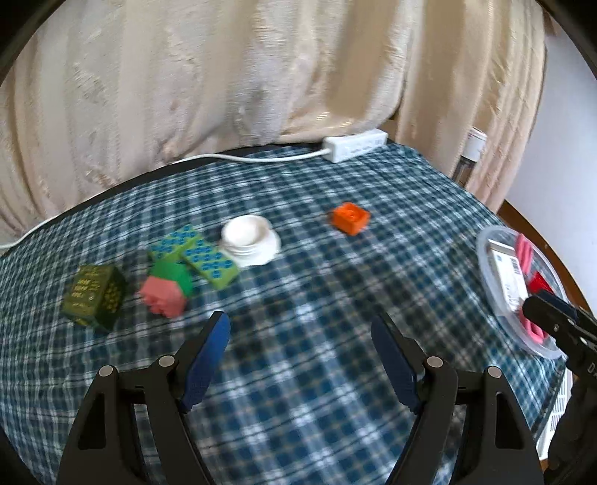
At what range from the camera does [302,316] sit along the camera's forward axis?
0.20 metres

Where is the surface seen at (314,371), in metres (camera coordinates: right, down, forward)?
(0.012, 0.093, 0.163)

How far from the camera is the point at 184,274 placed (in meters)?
0.19

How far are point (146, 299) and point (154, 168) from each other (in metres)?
0.32

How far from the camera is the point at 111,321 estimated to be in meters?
0.16

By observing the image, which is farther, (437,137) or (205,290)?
(437,137)

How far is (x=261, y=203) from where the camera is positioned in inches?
11.94

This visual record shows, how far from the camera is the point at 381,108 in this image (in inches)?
13.41

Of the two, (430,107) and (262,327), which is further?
(430,107)

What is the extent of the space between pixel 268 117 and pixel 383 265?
0.31 metres

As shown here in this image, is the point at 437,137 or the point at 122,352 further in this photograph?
the point at 437,137

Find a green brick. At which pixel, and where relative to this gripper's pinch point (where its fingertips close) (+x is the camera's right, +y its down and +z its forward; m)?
(174, 274), offset (-0.110, -0.015, 0.050)

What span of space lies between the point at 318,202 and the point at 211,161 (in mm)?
229

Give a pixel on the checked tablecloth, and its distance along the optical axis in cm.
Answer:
(306, 373), 16.1 cm

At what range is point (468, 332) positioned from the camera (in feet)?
0.59

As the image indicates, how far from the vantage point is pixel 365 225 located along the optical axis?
285 millimetres

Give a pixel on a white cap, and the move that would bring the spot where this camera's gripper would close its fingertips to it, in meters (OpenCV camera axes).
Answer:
(250,239), offset (-0.049, -0.048, 0.099)

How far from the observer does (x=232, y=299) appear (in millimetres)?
203

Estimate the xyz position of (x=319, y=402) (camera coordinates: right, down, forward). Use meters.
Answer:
(0.016, 0.112, 0.145)

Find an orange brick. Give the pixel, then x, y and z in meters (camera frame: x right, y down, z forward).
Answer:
[351,218], at (0.061, -0.039, 0.263)

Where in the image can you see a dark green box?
(93, 295)

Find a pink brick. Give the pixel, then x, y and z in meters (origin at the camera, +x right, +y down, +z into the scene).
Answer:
(164,297), at (-0.112, 0.037, 0.166)
